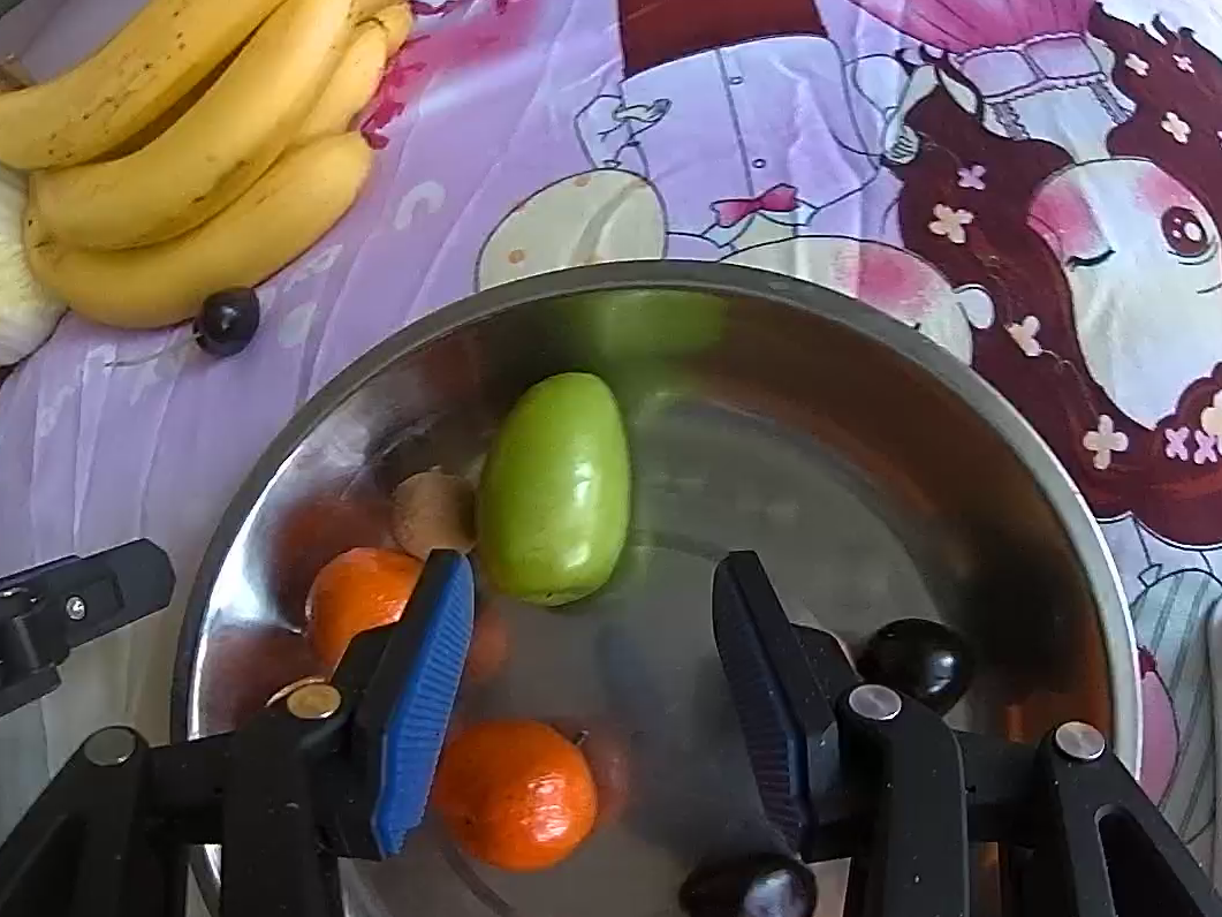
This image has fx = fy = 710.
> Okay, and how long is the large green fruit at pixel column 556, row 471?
A ruler laid along the large green fruit at pixel column 556, row 471 would read about 5.3 cm.
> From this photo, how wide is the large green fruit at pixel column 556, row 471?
The real-world width of the large green fruit at pixel column 556, row 471 is close to 3.4 cm.
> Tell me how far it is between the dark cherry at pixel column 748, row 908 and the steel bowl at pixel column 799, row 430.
The dark cherry at pixel column 748, row 908 and the steel bowl at pixel column 799, row 430 sit about 11.3 cm from each other.
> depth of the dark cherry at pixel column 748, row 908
The depth of the dark cherry at pixel column 748, row 908 is 11.4 cm.
